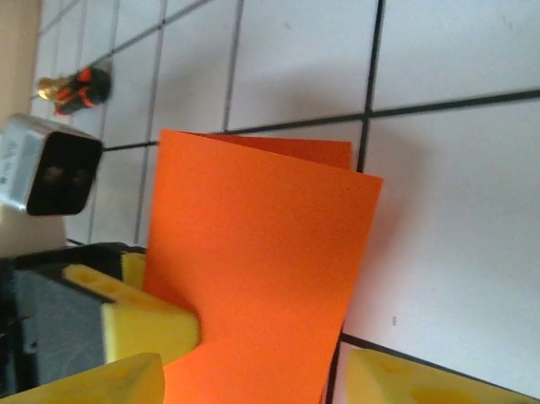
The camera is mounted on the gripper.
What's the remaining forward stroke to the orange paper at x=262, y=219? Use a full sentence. Only counting the approach direction, the orange paper at x=262, y=219 is forward of the fingertip plane by 6.5 centimeters.
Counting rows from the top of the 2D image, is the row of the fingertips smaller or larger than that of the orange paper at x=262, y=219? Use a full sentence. The row number is larger for the fingertips.
